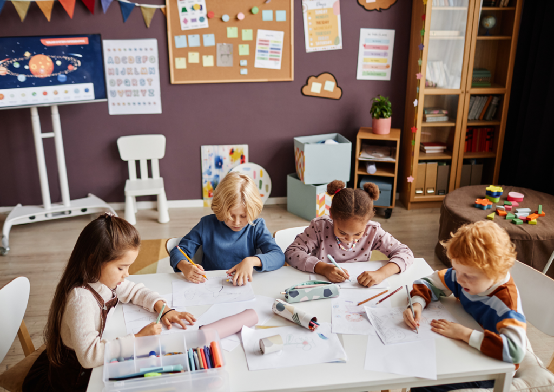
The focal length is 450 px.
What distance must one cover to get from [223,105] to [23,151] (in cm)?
167

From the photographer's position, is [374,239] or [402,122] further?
[402,122]

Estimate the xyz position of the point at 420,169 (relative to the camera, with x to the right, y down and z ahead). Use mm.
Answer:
(1225, -225, 3812)

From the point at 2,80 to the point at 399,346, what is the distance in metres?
3.15

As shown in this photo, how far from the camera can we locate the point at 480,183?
3996mm

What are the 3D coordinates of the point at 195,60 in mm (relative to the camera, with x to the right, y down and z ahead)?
(-666, -1102, 3621)

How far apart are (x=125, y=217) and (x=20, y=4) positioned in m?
1.74

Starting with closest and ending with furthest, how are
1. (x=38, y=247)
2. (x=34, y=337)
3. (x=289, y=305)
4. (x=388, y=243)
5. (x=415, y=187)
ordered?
1. (x=289, y=305)
2. (x=388, y=243)
3. (x=34, y=337)
4. (x=38, y=247)
5. (x=415, y=187)

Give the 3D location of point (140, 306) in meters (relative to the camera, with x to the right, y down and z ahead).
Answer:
(-0.44, 0.35, 1.43)

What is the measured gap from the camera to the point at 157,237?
339cm

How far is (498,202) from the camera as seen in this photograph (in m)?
2.97

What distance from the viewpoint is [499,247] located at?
1239mm

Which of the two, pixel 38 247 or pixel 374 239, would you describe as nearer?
pixel 374 239

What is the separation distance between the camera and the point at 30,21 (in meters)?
3.36

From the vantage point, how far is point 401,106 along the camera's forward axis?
3.93 m

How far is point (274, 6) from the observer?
3559mm

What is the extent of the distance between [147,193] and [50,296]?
119 cm

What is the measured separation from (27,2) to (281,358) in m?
3.35

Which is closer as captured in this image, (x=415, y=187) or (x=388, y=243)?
(x=388, y=243)

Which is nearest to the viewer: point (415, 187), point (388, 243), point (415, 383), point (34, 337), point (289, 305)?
point (415, 383)

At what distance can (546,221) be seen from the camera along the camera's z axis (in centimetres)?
265

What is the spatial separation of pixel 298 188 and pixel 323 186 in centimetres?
24

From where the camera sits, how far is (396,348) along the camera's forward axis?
3.99ft
